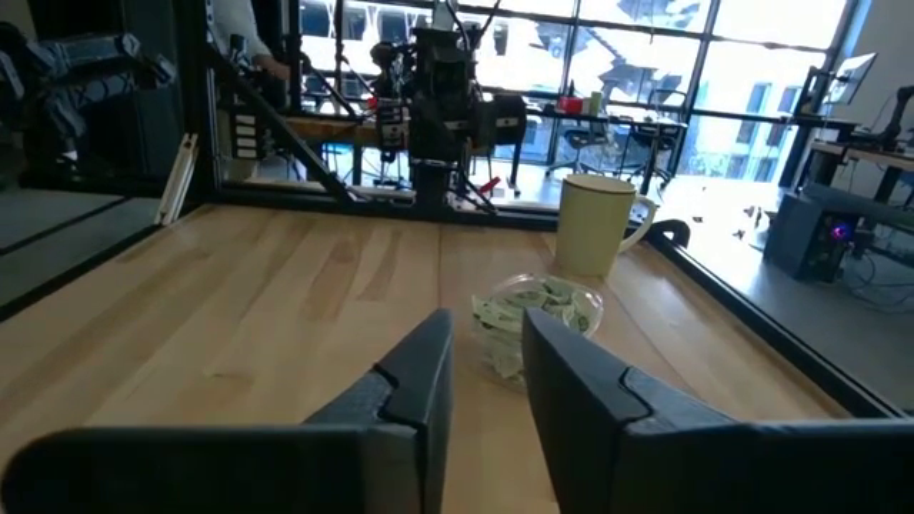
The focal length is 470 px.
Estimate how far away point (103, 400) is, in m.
0.319
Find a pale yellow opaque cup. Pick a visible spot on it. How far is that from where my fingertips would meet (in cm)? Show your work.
Where the fingertips would meet: at (499, 334), depth: about 10.9 cm
Pale yellow opaque cup: at (597, 197), depth: about 58.6 cm
Forward = object depth - fingertip depth = 58.6 - 10.9 = 47.7 cm
Right of the fingertips: about 17.0 cm
Down from the fingertips: about -9.1 cm
Distance = sqrt(forward^2 + right^2 + down^2) = sqrt(47.7^2 + 17.0^2 + (-9.1)^2) = 51.4 cm
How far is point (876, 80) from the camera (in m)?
3.350
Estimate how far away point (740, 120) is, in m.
4.503
